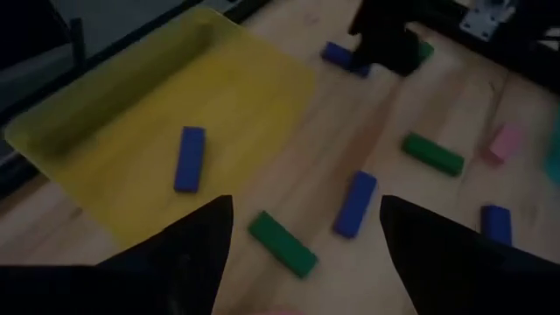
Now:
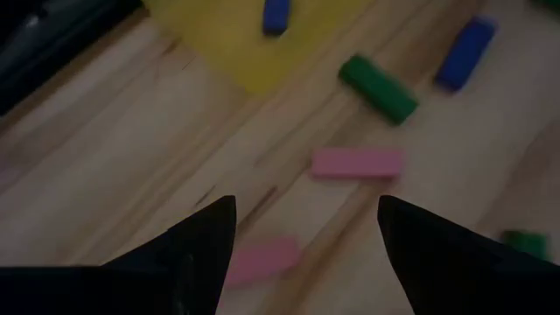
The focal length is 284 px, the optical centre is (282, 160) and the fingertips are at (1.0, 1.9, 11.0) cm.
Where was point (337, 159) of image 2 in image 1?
out of view
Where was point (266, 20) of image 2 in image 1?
[177, 181]
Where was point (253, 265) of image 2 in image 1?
out of view
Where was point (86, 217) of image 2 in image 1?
out of view
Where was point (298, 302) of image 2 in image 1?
out of view
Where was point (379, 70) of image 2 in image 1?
[282, 228]
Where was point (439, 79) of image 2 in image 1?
[336, 229]
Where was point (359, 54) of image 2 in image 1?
[265, 211]
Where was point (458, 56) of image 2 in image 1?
[349, 208]
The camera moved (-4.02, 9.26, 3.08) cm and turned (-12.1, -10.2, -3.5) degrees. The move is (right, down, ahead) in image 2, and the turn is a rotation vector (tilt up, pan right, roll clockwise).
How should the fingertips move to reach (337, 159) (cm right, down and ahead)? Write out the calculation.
Same point in image 1: out of view, so can't triangulate
Estimated depth ≈ 25.2 cm
Right of the camera = (x − centre x) × depth ÷ focal length = (337 − 282) × 25.2 ÷ 284 = 4.9 cm
Down from the camera = (y − centre y) × depth ÷ focal length = (159 − 160) × 25.2 ÷ 284 = -0.1 cm
Offset = (right, down, depth) − fingertips = (4.9, -0.1, 25.2) − (1.0, 1.9, 11.0) = (3.9, -2.0, 14.2) cm
Would the fingertips close on that exact spot? no
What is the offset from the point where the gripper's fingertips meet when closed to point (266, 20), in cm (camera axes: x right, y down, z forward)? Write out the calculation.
Same point in image 1: (177, 181)
Lens distortion: small
With the camera's turn undone = (177, 181) rotated by (12.1, 10.2, 3.5) degrees = (232, 116)
Shift in y = 116 − 20 = 96 px
Pixels from centre = 116 − 160 = -44 px
Depth = (focal length × move down − pixels from centre × move ahead) ÷ shift = (284 × 9.26 − (-44) × 3.08) ÷ 96 = (2629.84 − (-135.52)) ÷ 96 = 2765.36 ÷ 96 = 28.8 cm
Right of the camera = (x − centre x) × depth ÷ focal length = (266 − 282) × 28.8 ÷ 284 = -1.6 cm
Down from the camera = (y − centre y) × depth ÷ focal length = (20 − 160) × 28.8 ÷ 284 = -14.2 cm
Offset = (right, down, depth) − fingertips = (-1.6, -14.2, 28.8) − (1.0, 1.9, 11.0) = (-2.6, -16.1, 17.8) cm
Would the fingertips close on that exact spot? no
